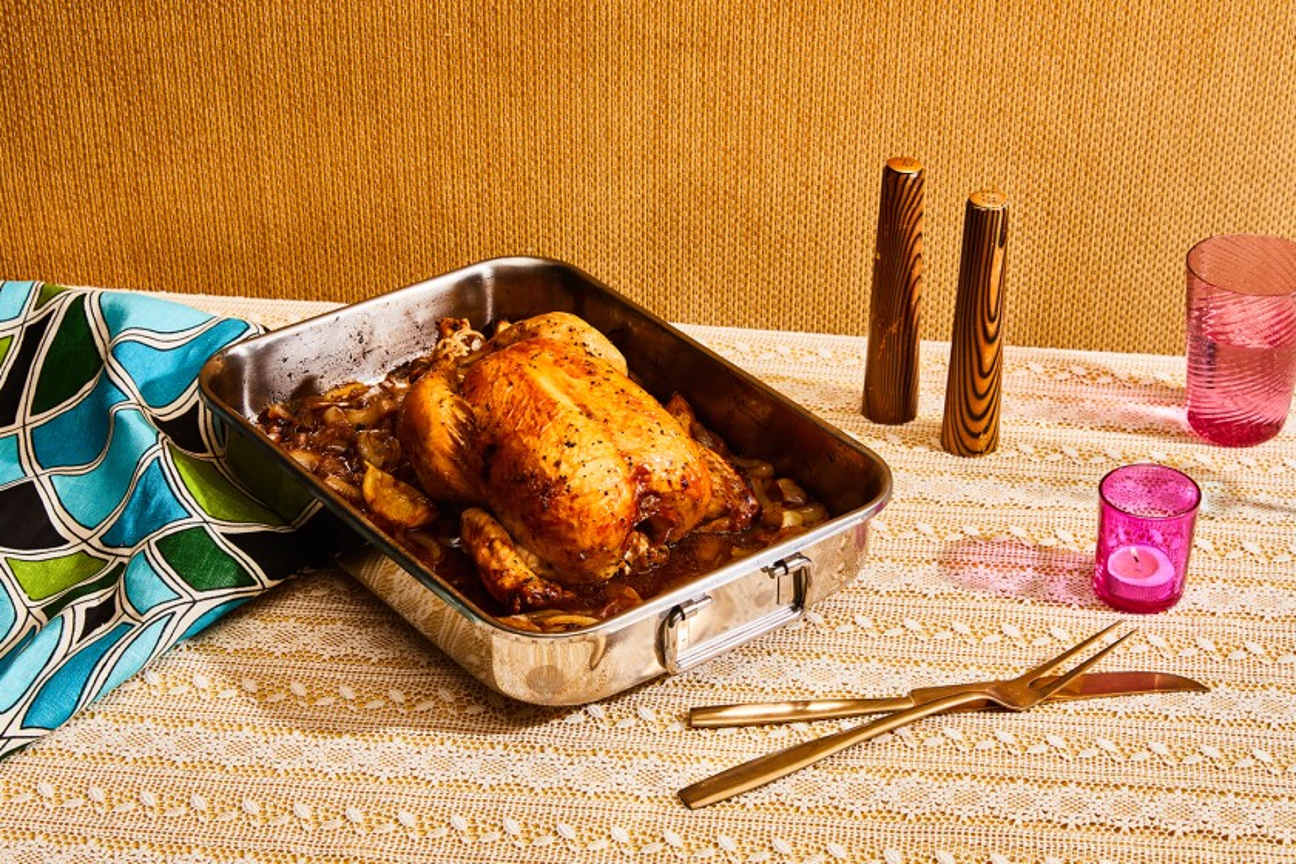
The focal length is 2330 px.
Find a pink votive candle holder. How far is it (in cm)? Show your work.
Position in the image: (1144, 537)
Opposite edges: (1133, 611), (1154, 465)
Size in pixels = √((1154 - 1133)² + (611 - 465)²) = 148 px
Physical size ≈ 7.5 cm
Distance = focal length · physical size / size in pixels = 2330 · 7.5 / 148 = 118.1 cm
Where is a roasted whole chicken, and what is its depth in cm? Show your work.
Position in the image: (560, 459)
Opposite edges: (412, 384), (742, 529)
Size in pixels = √((742 - 412)² + (529 - 384)²) = 360 px
Physical size ≈ 17.9 cm
Distance = focal length · physical size / size in pixels = 2330 · 17.9 / 360 = 115.9 cm
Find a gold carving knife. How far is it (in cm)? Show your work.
Position in the image: (924, 695)
Opposite edges: (688, 718), (1202, 685)
Size in pixels = √((1202 - 688)² + (718 - 685)²) = 515 px
Physical size ≈ 24.7 cm
Distance = focal length · physical size / size in pixels = 2330 · 24.7 / 515 = 111.7 cm
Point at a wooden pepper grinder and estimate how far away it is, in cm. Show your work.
Position in the image: (978, 327)
Opposite edges: (969, 454), (988, 189)
Size in pixels = √((988 - 969)² + (454 - 189)²) = 266 px
Physical size ≈ 14.5 cm
Distance = focal length · physical size / size in pixels = 2330 · 14.5 / 266 = 127.0 cm
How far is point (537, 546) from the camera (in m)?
1.134
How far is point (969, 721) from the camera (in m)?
1.118
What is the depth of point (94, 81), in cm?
161.1
